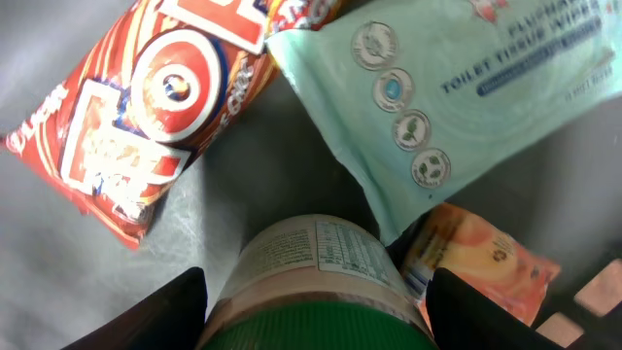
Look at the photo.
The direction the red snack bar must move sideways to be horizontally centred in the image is right.
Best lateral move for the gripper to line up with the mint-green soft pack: right.
